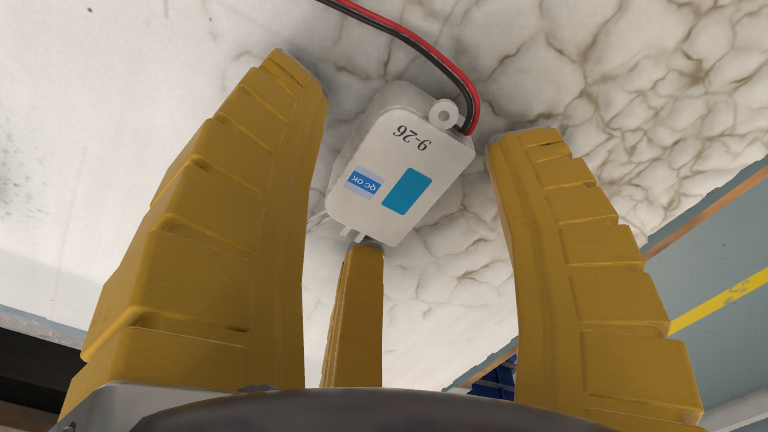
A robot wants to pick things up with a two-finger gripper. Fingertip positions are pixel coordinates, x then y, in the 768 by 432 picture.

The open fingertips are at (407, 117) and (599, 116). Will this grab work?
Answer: No

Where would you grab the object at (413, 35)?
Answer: [[323, 110], [472, 173]]

